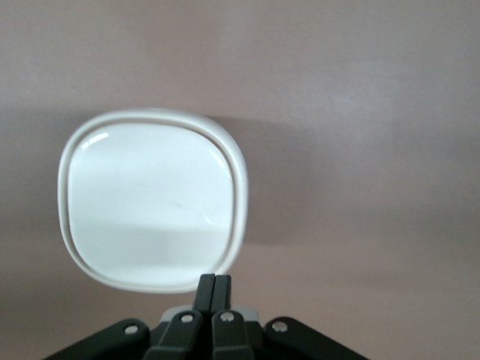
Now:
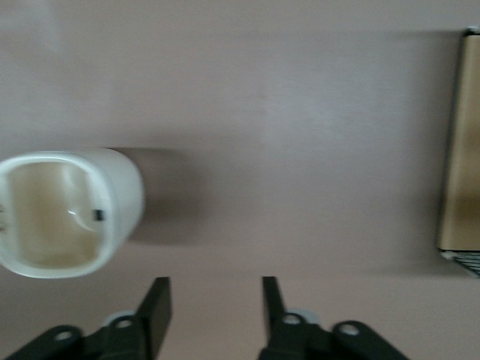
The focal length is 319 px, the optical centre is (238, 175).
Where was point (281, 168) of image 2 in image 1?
[417, 158]
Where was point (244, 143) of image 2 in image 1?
[377, 123]
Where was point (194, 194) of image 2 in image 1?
[305, 183]
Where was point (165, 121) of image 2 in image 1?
[281, 87]
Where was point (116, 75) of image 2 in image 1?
[224, 20]
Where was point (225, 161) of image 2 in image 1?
[349, 144]
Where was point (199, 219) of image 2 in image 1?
[306, 214]
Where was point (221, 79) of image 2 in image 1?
[359, 37]
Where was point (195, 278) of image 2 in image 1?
[291, 285]
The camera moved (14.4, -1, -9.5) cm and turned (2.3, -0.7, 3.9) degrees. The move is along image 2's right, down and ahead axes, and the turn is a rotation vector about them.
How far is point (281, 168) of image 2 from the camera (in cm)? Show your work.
In image 1: (417, 158)
Lens distortion: small
Corrected for the turn = (417, 158) rotated by (-2.3, 0.7, -3.9) degrees = (421, 158)
Parallax in x = 421 - 281 = 140 px
Pixels from centre = 421 - 238 = 183 px
Depth = (focal length · move right - pixels from centre · move ahead) / parallax = (319 · 14.4 - 183 · (-9.5)) / 140 = (4593.6 - (-1738.5)) / 140 = 6332.1 / 140 = 45.2 cm
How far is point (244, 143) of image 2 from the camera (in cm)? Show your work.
In image 1: (377, 123)
Lens distortion: small
Corrected for the turn = (377, 123) rotated by (-2.3, 0.7, -3.9) degrees = (377, 126)
Parallax in x = 377 - 244 = 133 px
Pixels from centre = 377 - 238 = 139 px
Depth = (focal length · move right - pixels from centre · move ahead) / parallax = (319 · 14.4 - 139 · (-9.5)) / 133 = (4593.6 - (-1320.5)) / 133 = 5914.1 / 133 = 44.5 cm
